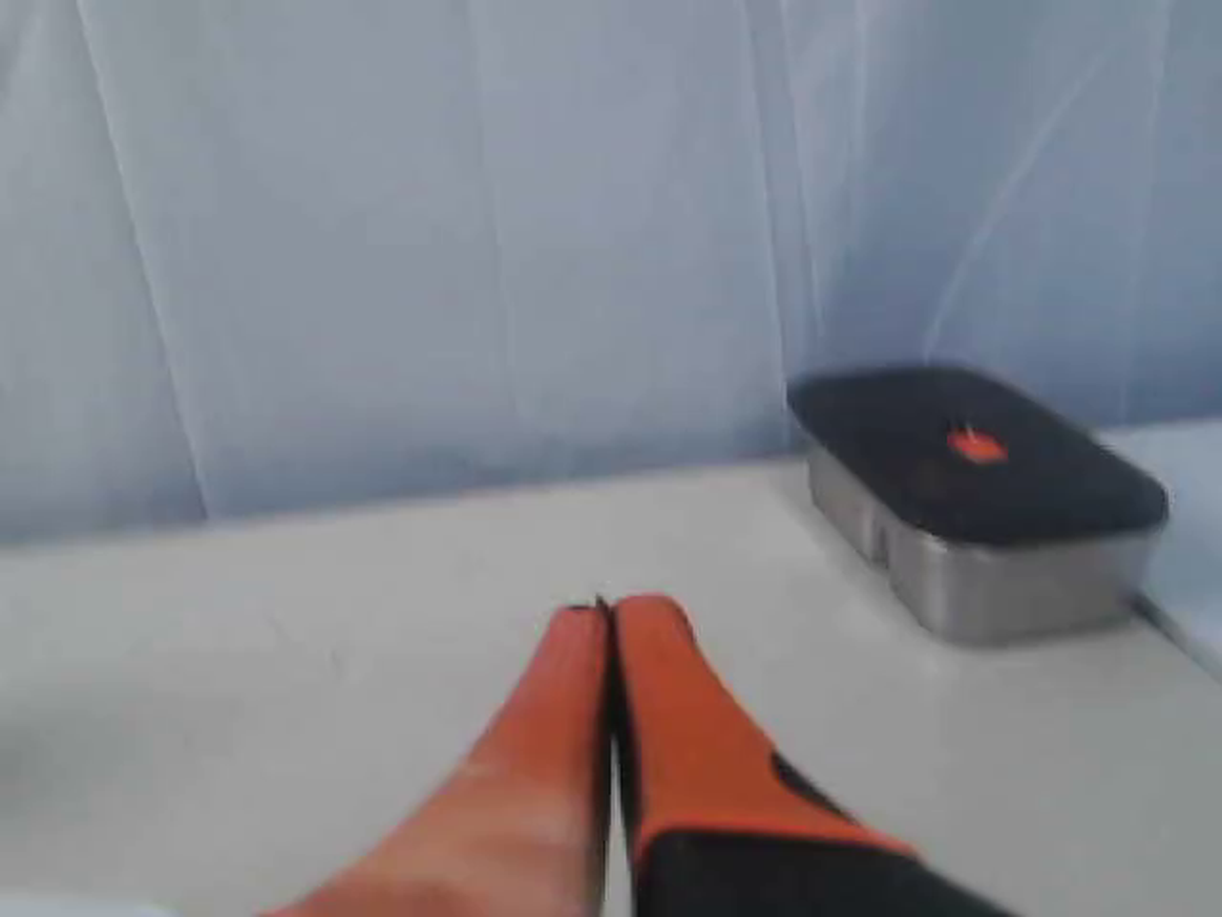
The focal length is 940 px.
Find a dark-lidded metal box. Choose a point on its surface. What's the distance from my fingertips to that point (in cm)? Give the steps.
Where the fingertips would meet: at (620, 685), depth ≈ 12.0 cm
Dark-lidded metal box: at (974, 497), depth ≈ 51.0 cm
Forward = object depth - fingertip depth = 51.0 - 12.0 = 39.0 cm
Right of the fingertips ≈ 19.6 cm
Down from the fingertips ≈ 0.8 cm
Straight-line distance = sqrt(forward^2 + right^2 + down^2) = sqrt(39.0^2 + 19.6^2 + 0.8^2) = 43.7 cm
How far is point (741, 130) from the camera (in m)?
0.68
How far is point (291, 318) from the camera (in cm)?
69.9
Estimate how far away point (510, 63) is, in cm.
64.9
